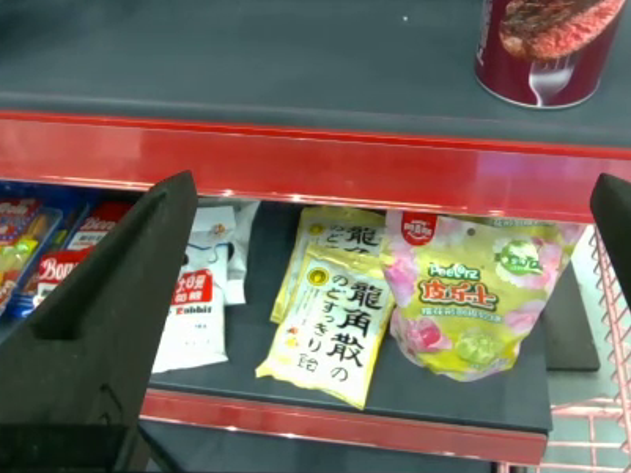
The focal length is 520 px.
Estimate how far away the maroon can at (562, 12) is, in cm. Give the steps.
True size ≈ 5.9 cm
Endpoints: (486, 4), (617, 19)
Size in the image = √((617 − 486)² + (19 − 4)²) = 132 px
Distance = focal length × true size ÷ size in the image = 520 × 5.9 ÷ 132 = 23.2 cm
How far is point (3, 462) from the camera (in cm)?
6.0
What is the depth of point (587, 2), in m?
0.223
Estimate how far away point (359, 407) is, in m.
0.570
